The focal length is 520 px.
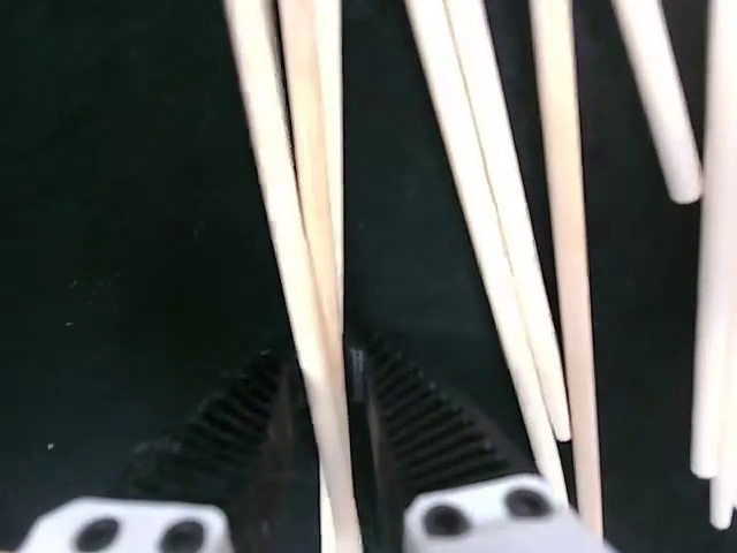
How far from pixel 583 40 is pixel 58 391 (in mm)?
136

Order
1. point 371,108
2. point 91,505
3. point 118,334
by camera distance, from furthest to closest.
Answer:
point 118,334 > point 371,108 > point 91,505

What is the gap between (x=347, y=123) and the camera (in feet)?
0.321

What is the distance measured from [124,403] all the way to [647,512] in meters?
0.140

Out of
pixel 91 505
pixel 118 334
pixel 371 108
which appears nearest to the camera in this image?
pixel 91 505

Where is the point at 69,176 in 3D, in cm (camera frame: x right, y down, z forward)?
(-5.7, -1.8, 10.2)

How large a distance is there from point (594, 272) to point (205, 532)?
88mm

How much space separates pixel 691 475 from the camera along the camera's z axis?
136 mm

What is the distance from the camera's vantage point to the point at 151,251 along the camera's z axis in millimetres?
110

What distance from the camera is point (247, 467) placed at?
3.42 inches

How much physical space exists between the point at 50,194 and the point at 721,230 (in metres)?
0.134

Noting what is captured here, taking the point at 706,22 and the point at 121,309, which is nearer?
the point at 706,22

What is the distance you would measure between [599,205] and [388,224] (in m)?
0.042

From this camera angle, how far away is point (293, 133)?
9.9 centimetres

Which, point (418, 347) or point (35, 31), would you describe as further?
point (418, 347)

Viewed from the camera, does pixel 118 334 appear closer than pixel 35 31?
No

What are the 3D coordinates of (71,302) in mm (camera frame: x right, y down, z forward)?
(-64, 7, 116)

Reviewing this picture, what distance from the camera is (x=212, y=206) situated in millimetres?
105

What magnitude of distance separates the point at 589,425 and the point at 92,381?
0.392ft

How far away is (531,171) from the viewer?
10.1 centimetres

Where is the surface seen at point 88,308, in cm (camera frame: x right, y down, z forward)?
(-6.1, 0.9, 11.6)

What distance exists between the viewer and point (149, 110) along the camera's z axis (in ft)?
0.316

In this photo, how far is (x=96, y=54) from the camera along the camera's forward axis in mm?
92
